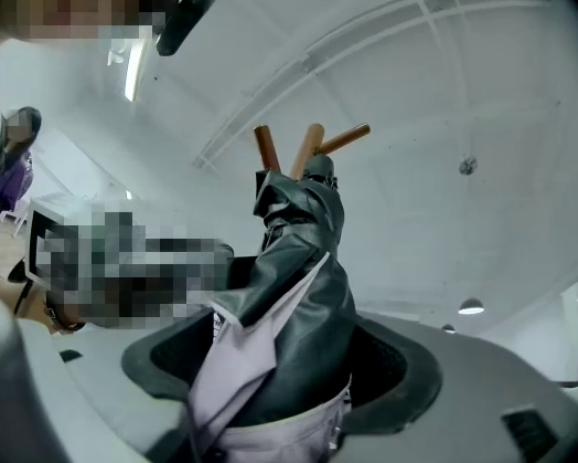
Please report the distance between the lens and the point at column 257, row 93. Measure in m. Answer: 1.56 meters
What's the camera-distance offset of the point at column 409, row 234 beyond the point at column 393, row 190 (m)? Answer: 0.64 meters
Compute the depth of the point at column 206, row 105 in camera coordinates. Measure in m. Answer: 1.88 meters
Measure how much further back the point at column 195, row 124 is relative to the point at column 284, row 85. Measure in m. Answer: 0.71 meters
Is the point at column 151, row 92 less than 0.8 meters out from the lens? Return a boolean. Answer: false
